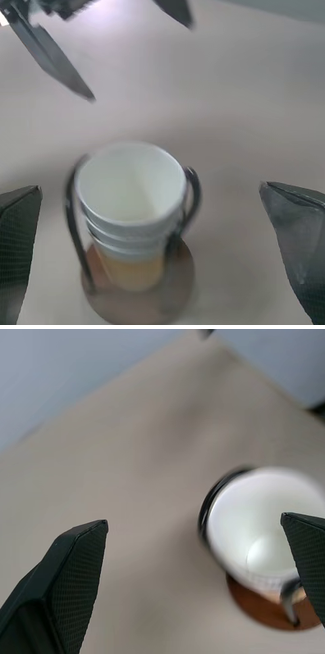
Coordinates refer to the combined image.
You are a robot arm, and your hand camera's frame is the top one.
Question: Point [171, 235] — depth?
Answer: 20.9 centimeters.

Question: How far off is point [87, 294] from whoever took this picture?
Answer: 27.9 centimeters.

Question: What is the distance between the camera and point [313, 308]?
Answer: 8.1 centimeters.

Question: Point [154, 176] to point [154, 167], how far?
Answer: 0.6 centimeters.

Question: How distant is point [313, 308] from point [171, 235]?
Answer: 13.2 centimeters.

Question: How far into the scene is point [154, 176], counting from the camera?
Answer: 20.0 centimeters.

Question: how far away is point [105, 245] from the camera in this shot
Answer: 20.3 centimeters.

